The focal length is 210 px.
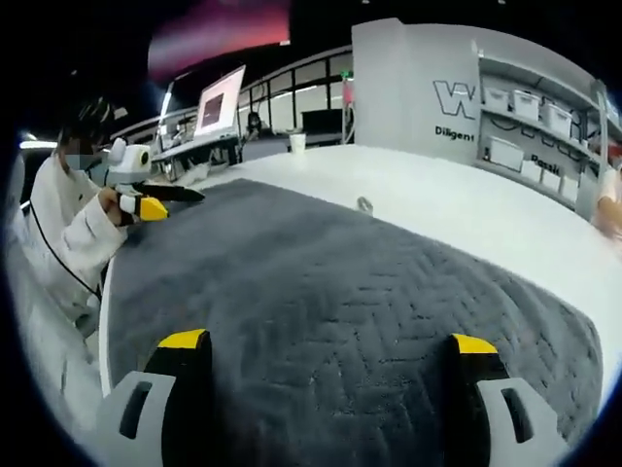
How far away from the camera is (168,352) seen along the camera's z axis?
2.78 inches

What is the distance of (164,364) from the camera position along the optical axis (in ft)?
0.203
